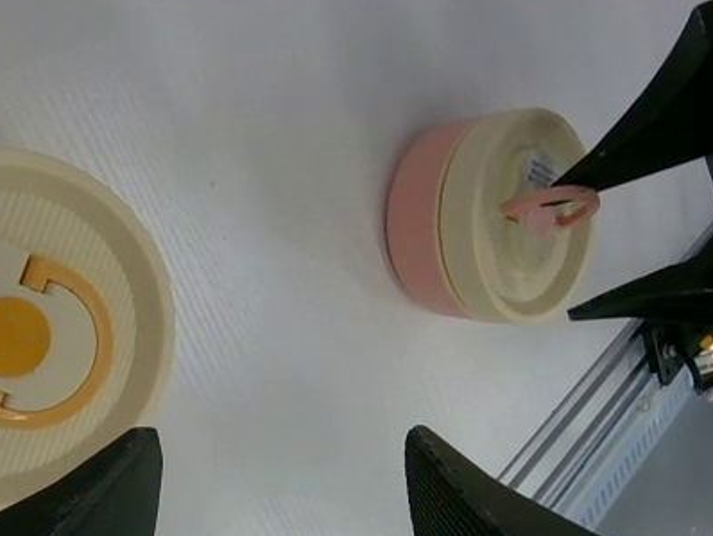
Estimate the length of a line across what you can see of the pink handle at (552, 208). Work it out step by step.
True span ≈ 4.2 cm
Edge pixels: (518, 220), (598, 193)
Span in pixels = √((598 - 518)² + (220 - 193)²) = 84 px
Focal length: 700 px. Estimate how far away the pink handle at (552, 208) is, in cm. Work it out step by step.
Distance from the camera = focal length · true span / span in pixels = 700 · 4.2 / 84 = 35.0 cm
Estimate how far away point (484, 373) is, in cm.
47.0
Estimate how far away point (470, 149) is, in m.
0.351
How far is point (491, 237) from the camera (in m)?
0.357
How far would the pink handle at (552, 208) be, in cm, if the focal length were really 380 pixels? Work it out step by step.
Distance from the camera = focal length · true span / span in pixels = 380 · 4.2 / 84 = 19.0 cm
